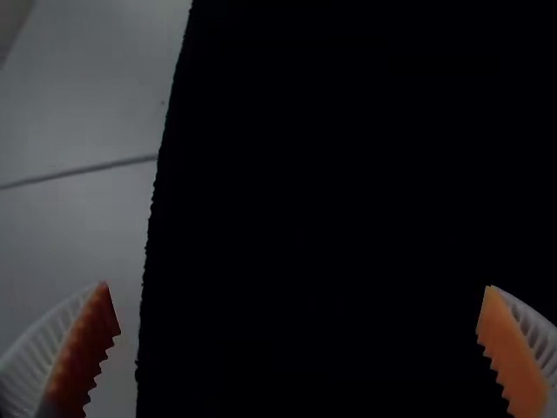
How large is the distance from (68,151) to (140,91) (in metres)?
0.071

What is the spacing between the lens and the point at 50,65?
376 mm

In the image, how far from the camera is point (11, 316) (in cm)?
26.7

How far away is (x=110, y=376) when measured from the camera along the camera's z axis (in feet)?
0.781

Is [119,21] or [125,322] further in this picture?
[119,21]

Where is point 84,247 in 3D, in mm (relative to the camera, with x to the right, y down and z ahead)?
(-137, 19, 277)

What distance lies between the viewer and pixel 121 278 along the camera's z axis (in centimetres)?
26.3

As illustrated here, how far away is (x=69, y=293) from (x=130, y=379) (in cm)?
7.2

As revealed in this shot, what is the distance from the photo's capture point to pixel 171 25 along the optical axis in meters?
0.351

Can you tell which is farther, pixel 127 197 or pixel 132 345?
pixel 127 197

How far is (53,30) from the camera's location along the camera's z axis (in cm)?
40.6

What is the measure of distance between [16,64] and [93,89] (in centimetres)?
16.0

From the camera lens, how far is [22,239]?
0.962ft

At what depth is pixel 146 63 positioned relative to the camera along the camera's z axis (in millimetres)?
338

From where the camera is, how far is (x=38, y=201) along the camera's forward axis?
304 millimetres

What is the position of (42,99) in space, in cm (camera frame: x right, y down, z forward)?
(-22.9, -10.5, 35.6)

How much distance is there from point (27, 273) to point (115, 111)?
0.134 meters

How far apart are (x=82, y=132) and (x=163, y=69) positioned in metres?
0.078

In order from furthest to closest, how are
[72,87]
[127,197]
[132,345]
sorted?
[72,87] → [127,197] → [132,345]

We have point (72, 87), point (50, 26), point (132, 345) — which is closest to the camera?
point (132, 345)

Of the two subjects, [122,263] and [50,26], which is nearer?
[122,263]

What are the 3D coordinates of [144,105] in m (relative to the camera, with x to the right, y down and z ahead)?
(-0.110, -0.079, 0.317)
